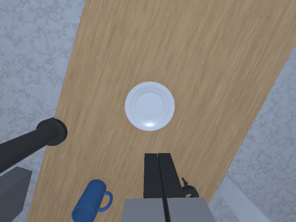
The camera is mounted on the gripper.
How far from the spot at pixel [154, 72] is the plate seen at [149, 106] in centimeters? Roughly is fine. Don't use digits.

Eleven centimetres.

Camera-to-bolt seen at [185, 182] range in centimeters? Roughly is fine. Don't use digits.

Forty-seven centimetres.

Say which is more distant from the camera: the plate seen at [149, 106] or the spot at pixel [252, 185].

The spot at pixel [252, 185].

